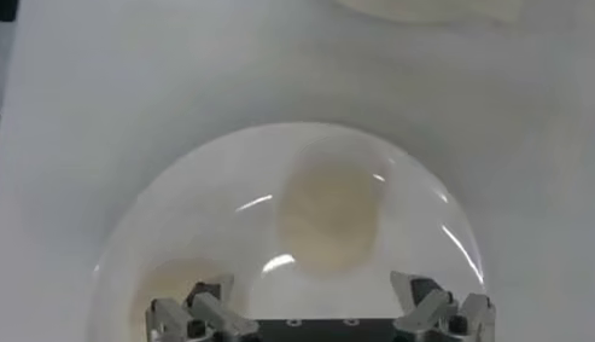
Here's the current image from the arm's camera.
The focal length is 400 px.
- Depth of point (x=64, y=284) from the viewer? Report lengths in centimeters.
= 28.6
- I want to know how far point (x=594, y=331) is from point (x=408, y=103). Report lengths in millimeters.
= 280
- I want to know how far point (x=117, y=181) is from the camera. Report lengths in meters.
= 0.293
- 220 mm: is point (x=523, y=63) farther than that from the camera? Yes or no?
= yes
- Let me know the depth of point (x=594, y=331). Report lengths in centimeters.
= 36.3
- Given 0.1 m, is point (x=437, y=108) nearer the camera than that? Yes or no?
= no
